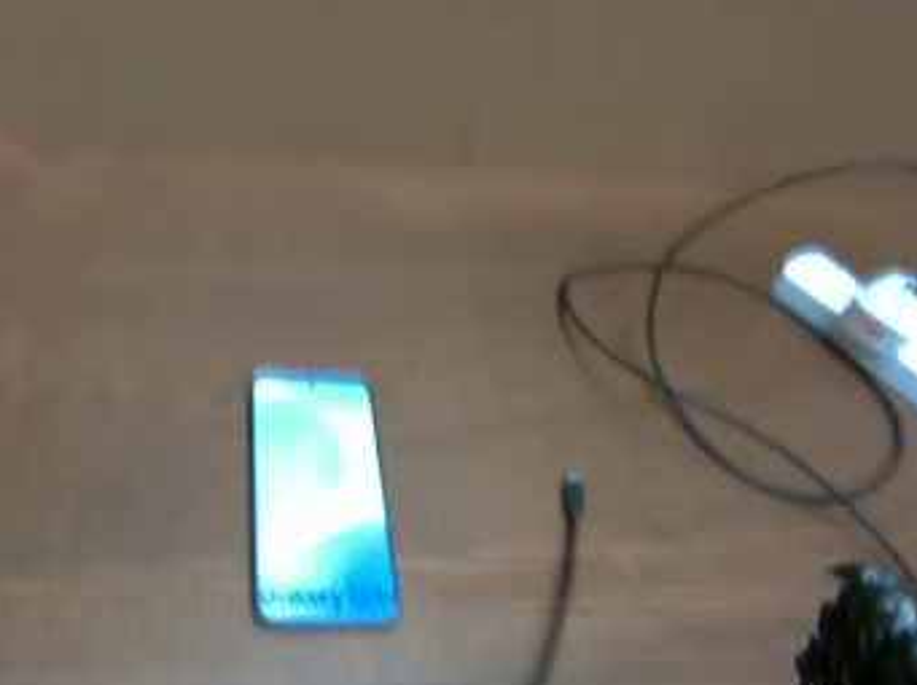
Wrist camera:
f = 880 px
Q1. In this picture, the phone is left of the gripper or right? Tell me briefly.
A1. Left.

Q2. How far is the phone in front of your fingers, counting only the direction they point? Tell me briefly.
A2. Close to 328 millimetres.

